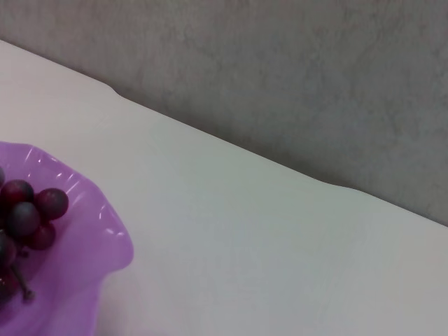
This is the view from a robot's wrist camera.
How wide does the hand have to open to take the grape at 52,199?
18 mm
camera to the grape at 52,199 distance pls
246 mm
